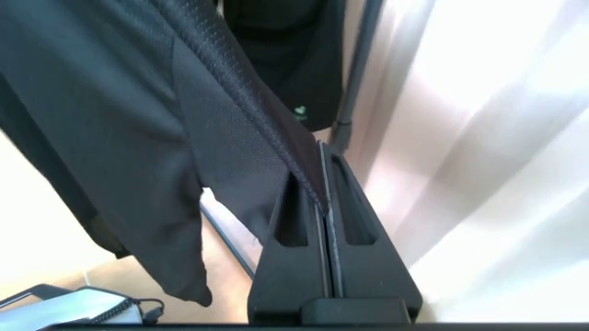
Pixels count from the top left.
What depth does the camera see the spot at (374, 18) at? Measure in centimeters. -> Depth: 30.9cm.
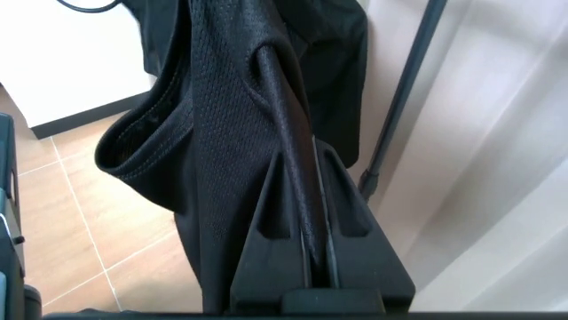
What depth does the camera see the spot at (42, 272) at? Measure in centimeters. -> Depth: 107.7cm.
